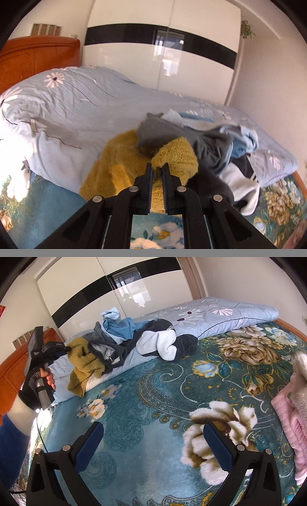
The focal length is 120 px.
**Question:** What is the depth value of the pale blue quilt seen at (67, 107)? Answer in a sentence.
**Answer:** The distance between the lens and the pale blue quilt seen at (67, 107) is 0.458 meters.

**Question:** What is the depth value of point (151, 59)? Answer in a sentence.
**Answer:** The distance between the lens and point (151, 59) is 1.139 meters.

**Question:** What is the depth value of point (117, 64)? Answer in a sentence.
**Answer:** The distance between the lens and point (117, 64) is 1.126 meters.

